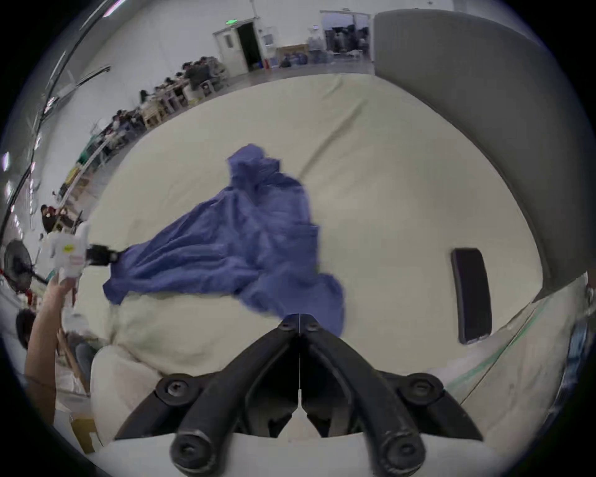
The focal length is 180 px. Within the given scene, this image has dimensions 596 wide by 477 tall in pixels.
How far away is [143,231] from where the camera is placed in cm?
35.2

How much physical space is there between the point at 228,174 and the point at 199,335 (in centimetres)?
34.5

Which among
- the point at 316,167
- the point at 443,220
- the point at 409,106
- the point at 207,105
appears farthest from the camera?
the point at 207,105

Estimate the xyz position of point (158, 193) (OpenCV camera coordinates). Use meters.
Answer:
(-0.426, -0.140, 0.418)

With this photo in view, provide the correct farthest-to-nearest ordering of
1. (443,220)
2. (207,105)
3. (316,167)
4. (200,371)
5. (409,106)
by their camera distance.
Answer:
(207,105) → (409,106) → (316,167) → (443,220) → (200,371)

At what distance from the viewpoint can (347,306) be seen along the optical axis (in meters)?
0.223

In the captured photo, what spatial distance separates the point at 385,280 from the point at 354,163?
0.243 meters

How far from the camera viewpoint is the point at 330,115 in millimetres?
459

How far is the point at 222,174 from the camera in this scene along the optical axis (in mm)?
387

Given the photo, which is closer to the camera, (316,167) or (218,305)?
(218,305)

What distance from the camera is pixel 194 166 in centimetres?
43.8

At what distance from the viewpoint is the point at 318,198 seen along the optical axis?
0.305 m

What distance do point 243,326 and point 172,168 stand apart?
55.8 cm

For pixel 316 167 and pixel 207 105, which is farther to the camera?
pixel 207 105

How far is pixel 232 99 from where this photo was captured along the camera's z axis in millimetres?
764

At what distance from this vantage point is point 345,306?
22.3 cm

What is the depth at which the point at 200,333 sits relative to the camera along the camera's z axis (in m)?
0.229

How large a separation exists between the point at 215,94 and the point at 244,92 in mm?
4014

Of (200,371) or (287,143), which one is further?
(287,143)

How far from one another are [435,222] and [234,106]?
93.7cm

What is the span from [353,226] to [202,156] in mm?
487

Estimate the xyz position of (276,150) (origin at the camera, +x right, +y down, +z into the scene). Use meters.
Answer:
(-0.052, -0.217, 0.397)

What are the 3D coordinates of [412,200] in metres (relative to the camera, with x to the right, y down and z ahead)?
(0.213, -0.072, 0.281)
